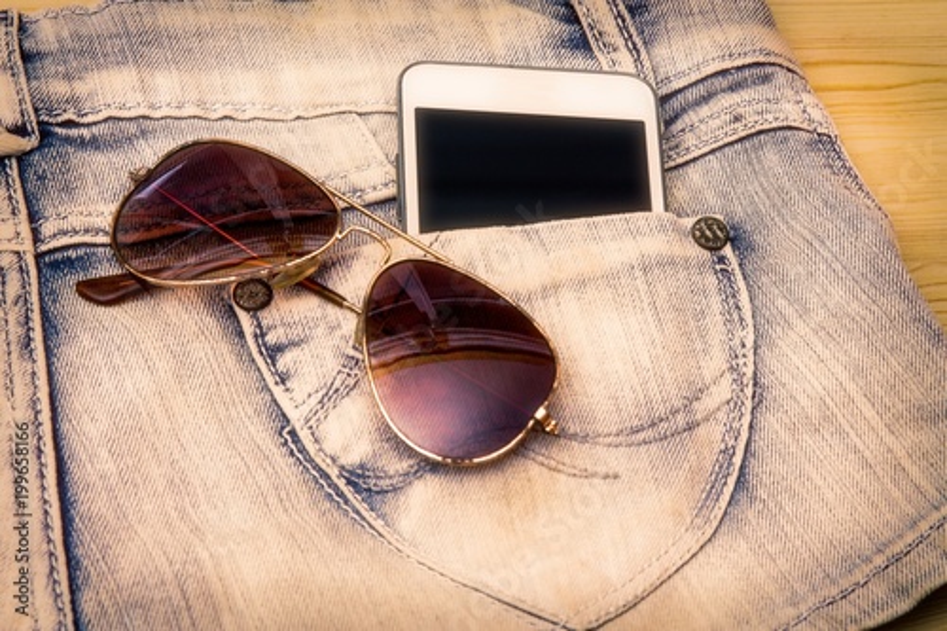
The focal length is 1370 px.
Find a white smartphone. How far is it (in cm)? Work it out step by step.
Position in the image: (523, 146)
Edges: (400, 146), (660, 144)
Size in the image = sqrt((660 - 400)^2 + (146 - 144)^2) = 260 px
Physical size ≈ 7.1 cm
Distance = focal length * physical size / size in the image = 1370 * 7.1 / 260 = 37.4 cm
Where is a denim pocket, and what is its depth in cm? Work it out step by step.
Position in the image: (605, 408)
Edges: (294, 442), (749, 389)
Size in the image = sqrt((749 - 294)^2 + (442 - 389)^2) = 458 px
Physical size ≈ 11.9 cm
Distance = focal length * physical size / size in the image = 1370 * 11.9 / 458 = 35.6 cm
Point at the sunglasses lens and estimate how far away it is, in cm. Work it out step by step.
Position in the image: (222, 215)
Edges: (114, 228), (334, 203)
Size in the image = sqrt((334 - 114)^2 + (228 - 203)^2) = 221 px
Physical size ≈ 5.8 cm
Distance = focal length * physical size / size in the image = 1370 * 5.8 / 221 = 36.0 cm
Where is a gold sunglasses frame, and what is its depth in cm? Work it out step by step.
Position in the image: (322, 290)
Edges: (122, 199), (553, 389)
Size in the image = sqrt((553 - 122)^2 + (389 - 199)^2) = 471 px
Physical size ≈ 12.2 cm
Distance = focal length * physical size / size in the image = 1370 * 12.2 / 471 = 35.5 cm
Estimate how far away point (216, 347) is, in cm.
35.3
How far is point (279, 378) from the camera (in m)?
0.350
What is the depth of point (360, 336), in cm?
35.3
